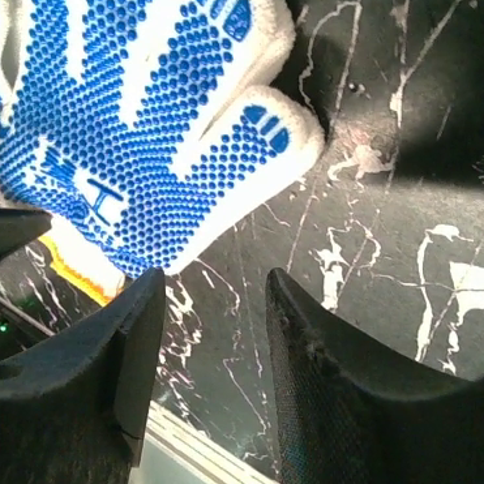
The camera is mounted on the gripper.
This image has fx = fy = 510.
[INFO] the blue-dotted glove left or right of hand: left
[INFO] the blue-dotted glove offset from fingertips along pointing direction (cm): 6
